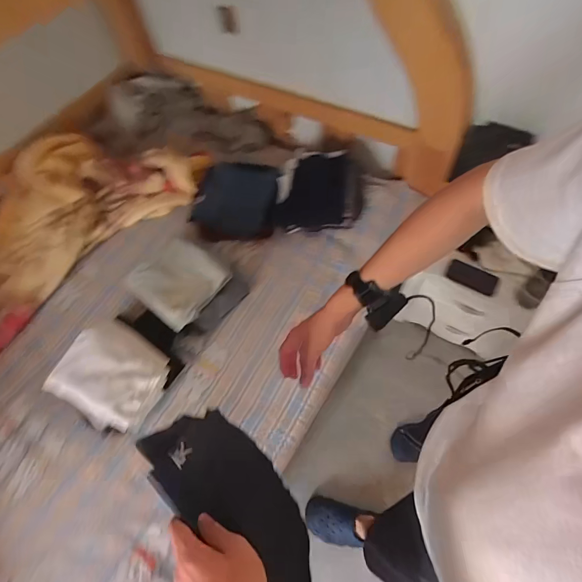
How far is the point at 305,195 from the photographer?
1437 mm

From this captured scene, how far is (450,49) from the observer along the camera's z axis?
0.91 m

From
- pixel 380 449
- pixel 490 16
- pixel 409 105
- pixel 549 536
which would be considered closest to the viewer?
pixel 549 536

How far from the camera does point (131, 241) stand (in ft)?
4.67

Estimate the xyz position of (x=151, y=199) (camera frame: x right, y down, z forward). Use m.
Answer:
(-0.558, -0.366, 1.395)

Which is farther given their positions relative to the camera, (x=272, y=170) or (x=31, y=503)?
(x=272, y=170)

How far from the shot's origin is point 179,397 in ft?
3.42

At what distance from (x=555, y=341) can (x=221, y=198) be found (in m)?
1.35

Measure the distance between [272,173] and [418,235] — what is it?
41.90 inches

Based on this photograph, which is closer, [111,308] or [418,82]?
[418,82]

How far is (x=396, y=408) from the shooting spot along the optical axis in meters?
1.35

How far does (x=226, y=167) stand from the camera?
140.7 centimetres

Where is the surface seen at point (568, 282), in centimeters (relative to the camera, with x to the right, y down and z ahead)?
(23.4, -0.7, 29.4)

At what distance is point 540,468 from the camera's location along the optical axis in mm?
230

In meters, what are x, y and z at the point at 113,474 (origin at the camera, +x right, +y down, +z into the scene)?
(-0.474, 0.491, 0.936)

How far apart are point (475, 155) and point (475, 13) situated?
13.48 inches

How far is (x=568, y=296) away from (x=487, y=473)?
0.17 metres

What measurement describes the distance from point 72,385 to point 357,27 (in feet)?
3.67

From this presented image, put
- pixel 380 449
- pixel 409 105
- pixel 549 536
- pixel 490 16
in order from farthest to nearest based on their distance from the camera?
pixel 380 449 → pixel 409 105 → pixel 490 16 → pixel 549 536

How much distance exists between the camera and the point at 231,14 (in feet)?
3.83

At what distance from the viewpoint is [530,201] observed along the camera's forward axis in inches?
12.97

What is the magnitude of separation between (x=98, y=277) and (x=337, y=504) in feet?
4.05

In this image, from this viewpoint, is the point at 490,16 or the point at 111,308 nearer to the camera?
the point at 490,16
